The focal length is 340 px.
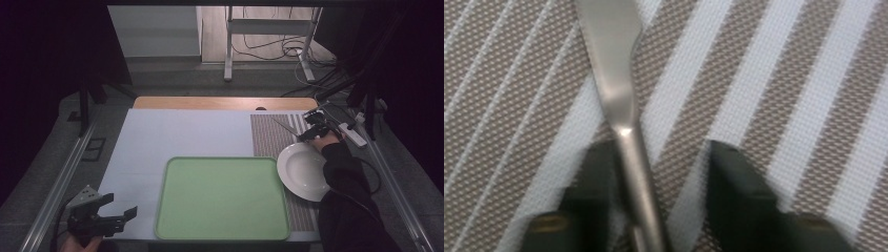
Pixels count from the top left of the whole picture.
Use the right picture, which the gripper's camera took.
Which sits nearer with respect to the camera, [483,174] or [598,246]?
[598,246]

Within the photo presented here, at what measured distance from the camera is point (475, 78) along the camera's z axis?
4.34 inches

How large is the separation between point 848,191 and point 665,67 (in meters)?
0.072

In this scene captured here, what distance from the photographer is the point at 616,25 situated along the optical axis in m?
0.118

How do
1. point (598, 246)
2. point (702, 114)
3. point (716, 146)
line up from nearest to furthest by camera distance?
point (598, 246), point (716, 146), point (702, 114)

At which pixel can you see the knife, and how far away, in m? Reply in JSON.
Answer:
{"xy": [623, 79], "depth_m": 0.114}

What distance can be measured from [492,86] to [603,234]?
0.233ft

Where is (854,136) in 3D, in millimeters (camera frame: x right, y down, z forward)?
(62, 4, 119)

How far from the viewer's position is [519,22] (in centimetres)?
11.5

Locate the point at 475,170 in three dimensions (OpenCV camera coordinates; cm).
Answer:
(-6.3, 1.4, 10.4)

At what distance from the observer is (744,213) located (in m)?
0.071

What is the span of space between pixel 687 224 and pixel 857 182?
5.7cm

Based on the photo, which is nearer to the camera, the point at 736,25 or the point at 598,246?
the point at 598,246

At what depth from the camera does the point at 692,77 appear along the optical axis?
11.7cm

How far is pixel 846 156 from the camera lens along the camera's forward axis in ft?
0.384

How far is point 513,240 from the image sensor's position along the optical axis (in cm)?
10.1

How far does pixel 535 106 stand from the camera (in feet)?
0.361

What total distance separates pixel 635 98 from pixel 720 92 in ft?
0.094
